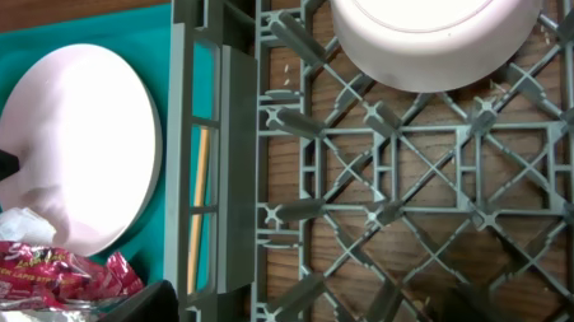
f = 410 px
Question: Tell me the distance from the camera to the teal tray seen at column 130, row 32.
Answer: approximately 36.7 centimetres

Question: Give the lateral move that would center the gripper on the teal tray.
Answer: left by 16.2 centimetres

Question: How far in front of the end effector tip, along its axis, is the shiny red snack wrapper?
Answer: approximately 18.2 centimetres

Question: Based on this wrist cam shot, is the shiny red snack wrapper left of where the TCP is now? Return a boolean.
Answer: true

